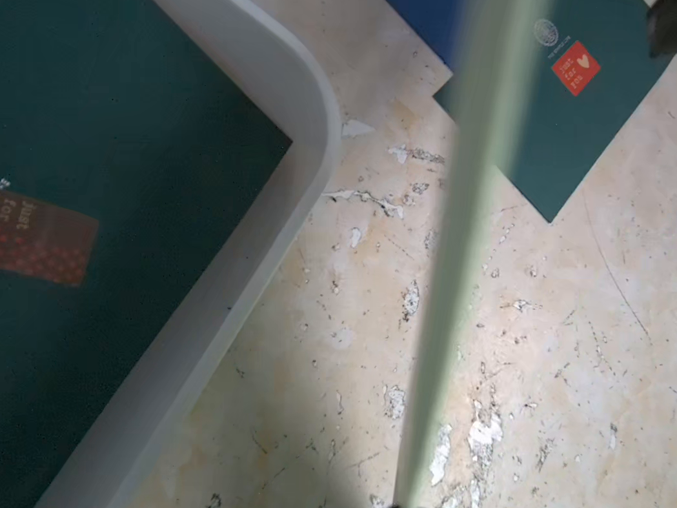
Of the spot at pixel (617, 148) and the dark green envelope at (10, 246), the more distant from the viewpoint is the spot at pixel (617, 148).
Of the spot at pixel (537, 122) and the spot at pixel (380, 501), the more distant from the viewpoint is the spot at pixel (537, 122).
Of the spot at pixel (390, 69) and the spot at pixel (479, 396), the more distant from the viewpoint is the spot at pixel (390, 69).
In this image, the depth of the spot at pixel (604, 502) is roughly 227 mm.
